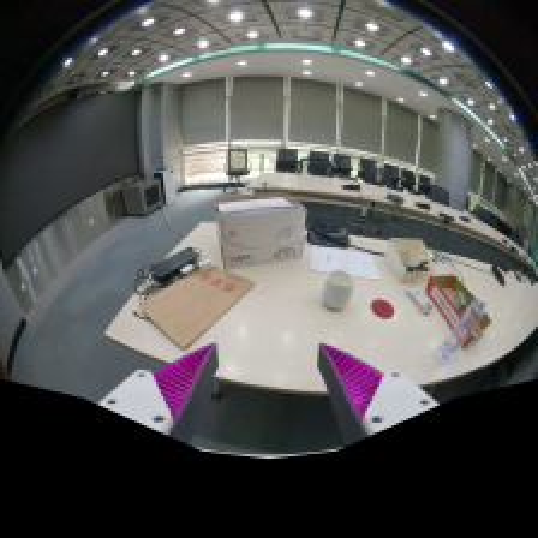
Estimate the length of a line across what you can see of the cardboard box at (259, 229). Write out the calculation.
Actual span ≈ 31.9 cm
Edges: (218, 233), (304, 225)
Span in pixels = √((304 - 218)² + (233 - 225)²) = 86 px
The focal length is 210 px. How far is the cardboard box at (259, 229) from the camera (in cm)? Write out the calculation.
Distance from the camera = focal length × actual span / span in pixels = 210 × 31.9 / 86 = 77.9 cm
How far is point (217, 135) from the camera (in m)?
4.348
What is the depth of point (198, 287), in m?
0.701
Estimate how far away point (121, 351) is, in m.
1.206
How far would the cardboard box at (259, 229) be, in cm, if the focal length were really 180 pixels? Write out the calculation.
Distance from the camera = focal length × actual span / span in pixels = 180 × 31.9 / 86 = 66.8 cm
